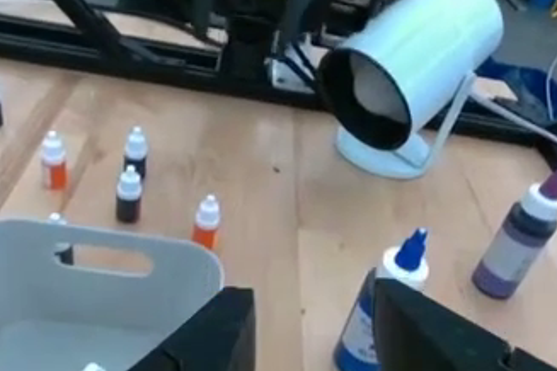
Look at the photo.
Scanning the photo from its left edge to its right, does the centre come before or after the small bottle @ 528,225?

before

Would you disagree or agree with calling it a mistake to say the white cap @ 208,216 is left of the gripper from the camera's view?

disagree

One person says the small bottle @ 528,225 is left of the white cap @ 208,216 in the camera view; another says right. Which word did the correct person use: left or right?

right

